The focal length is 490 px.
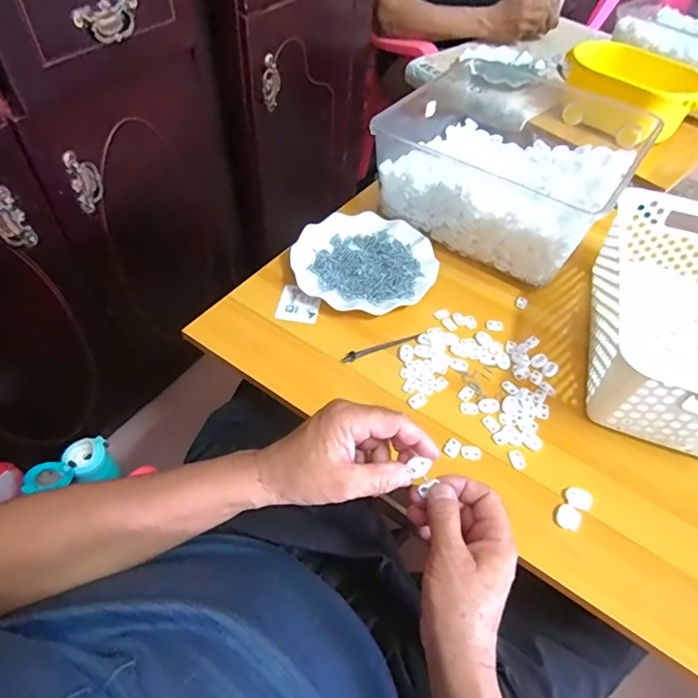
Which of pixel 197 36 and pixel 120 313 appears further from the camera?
pixel 120 313

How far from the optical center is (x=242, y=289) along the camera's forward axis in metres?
0.608

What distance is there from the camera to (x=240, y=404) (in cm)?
58.4

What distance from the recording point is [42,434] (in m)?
0.817

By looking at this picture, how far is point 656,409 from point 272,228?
856mm

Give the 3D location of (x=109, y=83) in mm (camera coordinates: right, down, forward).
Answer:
(-313, -347, 638)

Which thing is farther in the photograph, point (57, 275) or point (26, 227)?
point (57, 275)

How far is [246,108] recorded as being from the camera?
2.821ft

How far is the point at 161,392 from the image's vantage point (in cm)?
105.4

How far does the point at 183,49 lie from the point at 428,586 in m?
0.774

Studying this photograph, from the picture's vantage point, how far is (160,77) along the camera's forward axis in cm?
72.0

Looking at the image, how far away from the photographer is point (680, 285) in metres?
0.633

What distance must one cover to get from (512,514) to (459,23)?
3.733 ft

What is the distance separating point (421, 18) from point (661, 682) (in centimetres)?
147.3

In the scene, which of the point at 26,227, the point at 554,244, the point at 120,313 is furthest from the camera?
the point at 120,313

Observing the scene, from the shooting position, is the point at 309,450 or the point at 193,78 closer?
the point at 309,450

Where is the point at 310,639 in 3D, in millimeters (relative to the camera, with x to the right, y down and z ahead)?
(-26, 196, 329)

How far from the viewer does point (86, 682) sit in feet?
0.762

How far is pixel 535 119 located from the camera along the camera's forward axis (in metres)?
0.947

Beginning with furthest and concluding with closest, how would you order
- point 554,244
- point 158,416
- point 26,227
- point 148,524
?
1. point 158,416
2. point 26,227
3. point 554,244
4. point 148,524

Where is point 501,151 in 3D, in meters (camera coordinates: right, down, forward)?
(0.240, -0.310, 0.769)

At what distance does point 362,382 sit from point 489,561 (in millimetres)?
237

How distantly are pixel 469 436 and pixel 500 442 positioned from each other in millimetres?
31
